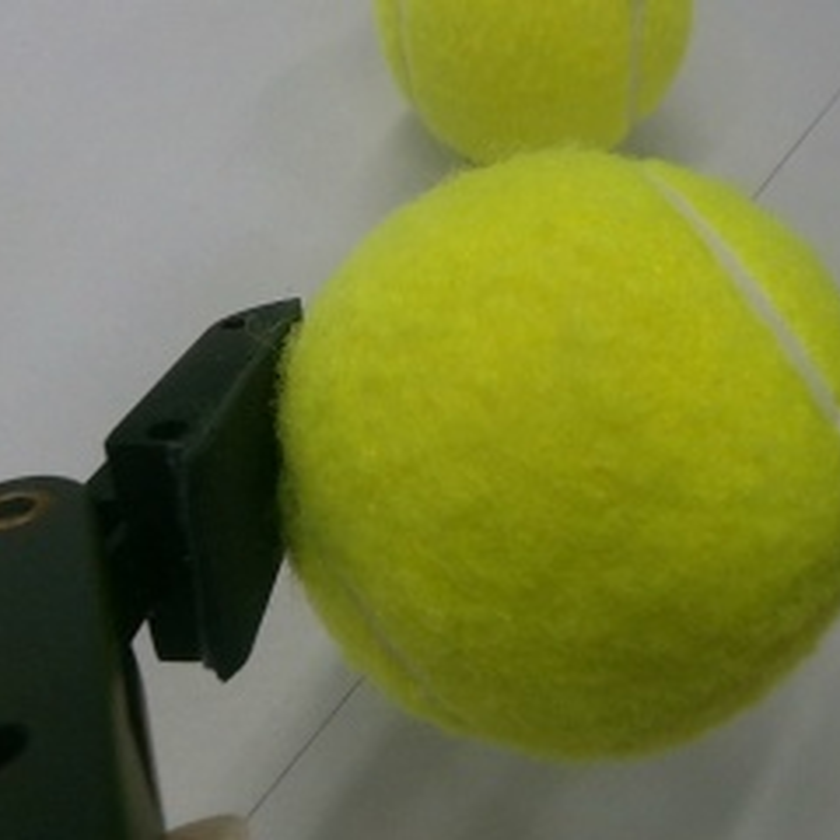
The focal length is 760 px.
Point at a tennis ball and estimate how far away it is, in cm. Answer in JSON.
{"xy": [579, 432], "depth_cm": 7.0}
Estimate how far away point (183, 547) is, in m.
0.076
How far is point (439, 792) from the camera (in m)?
0.121
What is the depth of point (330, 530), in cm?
8.2
